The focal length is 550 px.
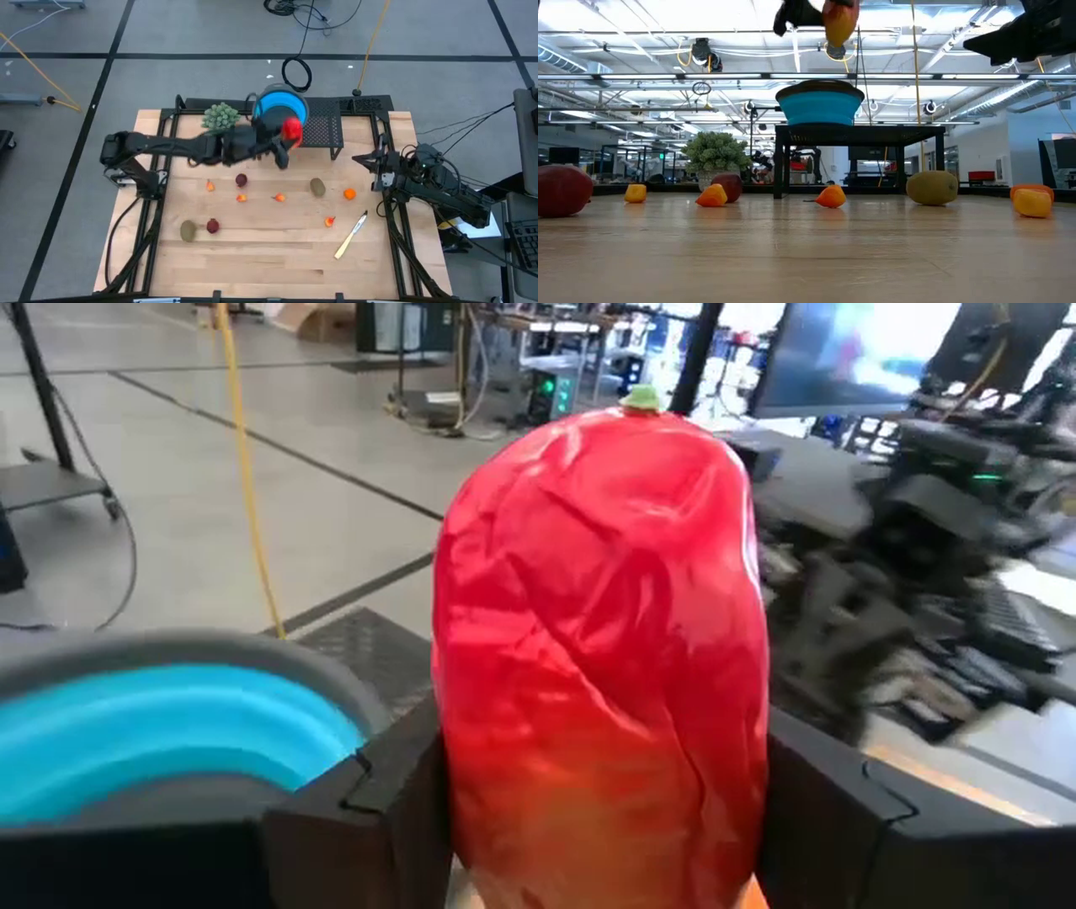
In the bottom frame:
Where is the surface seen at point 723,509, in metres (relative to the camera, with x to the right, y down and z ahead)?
(0.025, -0.014, 0.075)

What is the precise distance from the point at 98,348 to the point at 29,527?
3.402 metres

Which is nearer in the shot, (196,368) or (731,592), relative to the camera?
(731,592)

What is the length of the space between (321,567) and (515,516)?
8.214 feet

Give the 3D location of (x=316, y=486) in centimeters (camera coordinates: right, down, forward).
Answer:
(-128.4, -71.6, 308.7)

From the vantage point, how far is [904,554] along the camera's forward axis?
0.318m

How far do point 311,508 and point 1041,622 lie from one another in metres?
2.892

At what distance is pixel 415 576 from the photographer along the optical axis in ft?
7.983

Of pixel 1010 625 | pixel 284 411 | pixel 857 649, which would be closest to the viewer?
pixel 857 649

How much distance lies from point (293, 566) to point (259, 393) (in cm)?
282.2

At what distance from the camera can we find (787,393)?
816 mm

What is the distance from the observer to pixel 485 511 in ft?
0.250

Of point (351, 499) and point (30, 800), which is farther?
point (351, 499)

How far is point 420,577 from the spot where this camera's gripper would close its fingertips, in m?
2.400

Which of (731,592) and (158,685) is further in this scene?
(158,685)

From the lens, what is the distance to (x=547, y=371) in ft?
15.526

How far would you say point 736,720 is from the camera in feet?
0.242

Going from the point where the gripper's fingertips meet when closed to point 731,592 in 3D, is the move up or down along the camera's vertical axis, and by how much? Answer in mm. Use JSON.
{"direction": "up", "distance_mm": 21}

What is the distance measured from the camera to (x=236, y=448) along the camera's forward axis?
332.9cm

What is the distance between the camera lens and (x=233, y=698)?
268 millimetres

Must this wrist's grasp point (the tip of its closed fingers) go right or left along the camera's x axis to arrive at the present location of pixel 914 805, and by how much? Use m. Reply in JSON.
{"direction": "right", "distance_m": 0.032}

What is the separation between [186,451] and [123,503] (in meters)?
0.748

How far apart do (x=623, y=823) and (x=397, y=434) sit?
4329 millimetres

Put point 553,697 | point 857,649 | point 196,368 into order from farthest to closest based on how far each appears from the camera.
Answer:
point 196,368, point 857,649, point 553,697

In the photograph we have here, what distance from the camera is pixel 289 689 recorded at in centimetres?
26.7

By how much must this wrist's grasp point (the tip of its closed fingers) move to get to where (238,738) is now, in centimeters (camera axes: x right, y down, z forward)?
(-16.3, 4.4, 16.1)

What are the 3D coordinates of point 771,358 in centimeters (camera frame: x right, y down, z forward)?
(31.7, -35.0, 75.1)
